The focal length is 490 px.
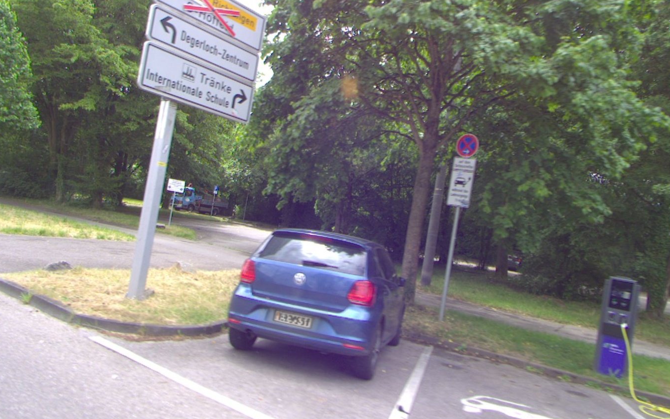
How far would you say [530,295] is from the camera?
52.5 feet

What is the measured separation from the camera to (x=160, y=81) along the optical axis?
627 cm

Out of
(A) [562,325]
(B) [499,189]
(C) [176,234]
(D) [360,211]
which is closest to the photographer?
(B) [499,189]

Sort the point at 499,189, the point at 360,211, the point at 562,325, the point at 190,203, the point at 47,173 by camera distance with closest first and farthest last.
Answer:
the point at 499,189, the point at 562,325, the point at 360,211, the point at 47,173, the point at 190,203

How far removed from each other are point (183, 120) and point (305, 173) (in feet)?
45.8

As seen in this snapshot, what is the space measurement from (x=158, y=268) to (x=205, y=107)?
4354 millimetres

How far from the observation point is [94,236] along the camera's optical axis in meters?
14.6

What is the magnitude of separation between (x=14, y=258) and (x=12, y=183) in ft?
72.0

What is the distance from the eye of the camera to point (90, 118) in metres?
24.4

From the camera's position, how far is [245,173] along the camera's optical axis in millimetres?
43318

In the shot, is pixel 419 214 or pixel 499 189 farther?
pixel 419 214

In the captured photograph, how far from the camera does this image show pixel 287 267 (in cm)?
505

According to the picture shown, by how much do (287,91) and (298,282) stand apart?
18.1 feet

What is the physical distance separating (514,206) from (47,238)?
441 inches

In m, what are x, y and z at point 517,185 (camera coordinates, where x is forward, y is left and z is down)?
(8.26, -3.08, -0.39)

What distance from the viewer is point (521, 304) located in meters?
13.8

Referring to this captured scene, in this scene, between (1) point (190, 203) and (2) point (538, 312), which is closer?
(2) point (538, 312)

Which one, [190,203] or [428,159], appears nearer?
[428,159]

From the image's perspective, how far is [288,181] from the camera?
896 centimetres

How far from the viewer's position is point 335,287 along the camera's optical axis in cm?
492

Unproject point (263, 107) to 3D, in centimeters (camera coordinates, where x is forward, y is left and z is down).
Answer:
(897, 130, -179)

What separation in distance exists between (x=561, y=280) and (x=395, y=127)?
7.42 meters

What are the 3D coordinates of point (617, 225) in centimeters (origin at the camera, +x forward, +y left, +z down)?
(1484, -860, 47)
